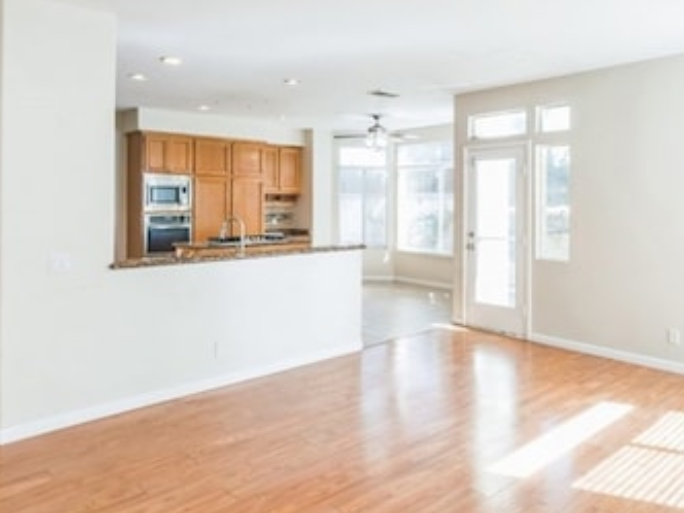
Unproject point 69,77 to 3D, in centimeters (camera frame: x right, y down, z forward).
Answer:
(-176, -118, 377)

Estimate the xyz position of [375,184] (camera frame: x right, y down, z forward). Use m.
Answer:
(0.65, -1.36, 10.46)

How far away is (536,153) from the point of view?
577cm

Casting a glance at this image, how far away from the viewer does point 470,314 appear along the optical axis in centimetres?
658

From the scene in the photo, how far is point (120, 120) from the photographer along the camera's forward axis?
822cm

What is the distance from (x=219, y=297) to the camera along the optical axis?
15.3 feet

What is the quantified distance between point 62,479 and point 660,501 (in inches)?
120

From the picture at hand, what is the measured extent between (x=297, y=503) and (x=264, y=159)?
6.76m

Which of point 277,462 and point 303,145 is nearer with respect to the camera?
point 277,462

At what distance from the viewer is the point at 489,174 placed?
6262 millimetres

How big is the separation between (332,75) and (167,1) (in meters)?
2.29

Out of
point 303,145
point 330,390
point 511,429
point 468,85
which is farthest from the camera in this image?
point 303,145

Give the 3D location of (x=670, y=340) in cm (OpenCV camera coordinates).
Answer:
(284, 72, 484)

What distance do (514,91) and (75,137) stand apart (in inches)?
166

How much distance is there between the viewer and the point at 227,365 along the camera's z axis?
4764 mm

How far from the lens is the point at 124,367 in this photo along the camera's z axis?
421 cm

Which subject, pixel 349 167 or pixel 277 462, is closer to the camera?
pixel 277 462

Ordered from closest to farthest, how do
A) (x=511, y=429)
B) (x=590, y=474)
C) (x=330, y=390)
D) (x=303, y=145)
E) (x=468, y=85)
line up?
(x=590, y=474)
(x=511, y=429)
(x=330, y=390)
(x=468, y=85)
(x=303, y=145)

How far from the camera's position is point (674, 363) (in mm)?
4829

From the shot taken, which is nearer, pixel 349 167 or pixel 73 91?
pixel 73 91

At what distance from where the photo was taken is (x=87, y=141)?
12.8 feet

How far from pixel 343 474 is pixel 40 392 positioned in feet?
6.70

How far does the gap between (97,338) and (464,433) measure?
2507mm
